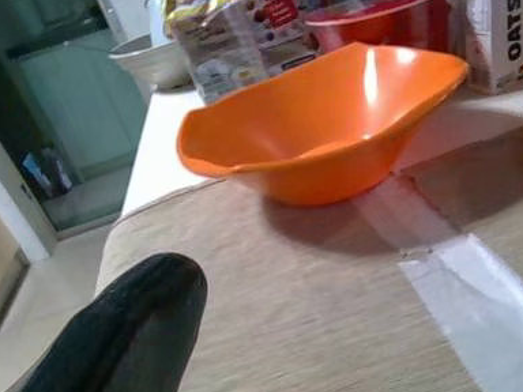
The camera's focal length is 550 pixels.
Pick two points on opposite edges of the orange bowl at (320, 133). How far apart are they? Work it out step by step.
Real size ≈ 15.9 cm
Edge pixels: (218, 177), (468, 71)
Size in the image = √((468 − 218)² + (177 − 71)²) = 272 px
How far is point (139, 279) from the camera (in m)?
0.084
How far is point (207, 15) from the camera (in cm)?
51.0
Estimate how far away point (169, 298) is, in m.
0.086
